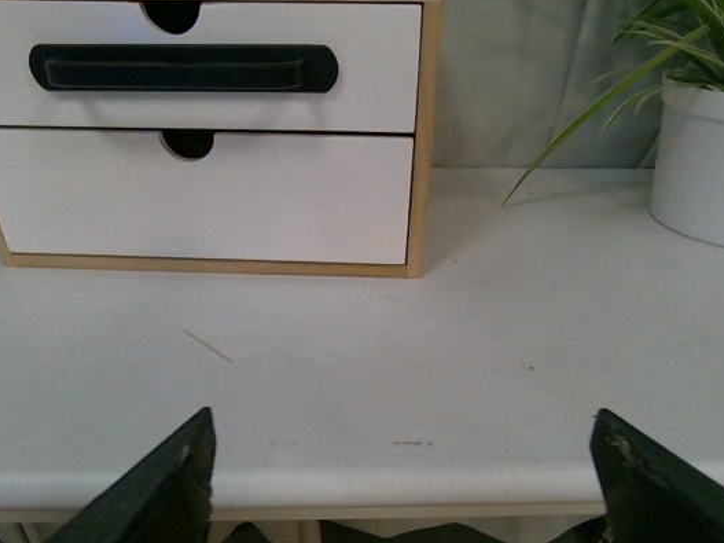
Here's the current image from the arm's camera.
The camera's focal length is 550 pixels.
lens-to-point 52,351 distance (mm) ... 353
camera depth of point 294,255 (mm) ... 427
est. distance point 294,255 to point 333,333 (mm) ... 84
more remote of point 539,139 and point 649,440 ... point 539,139
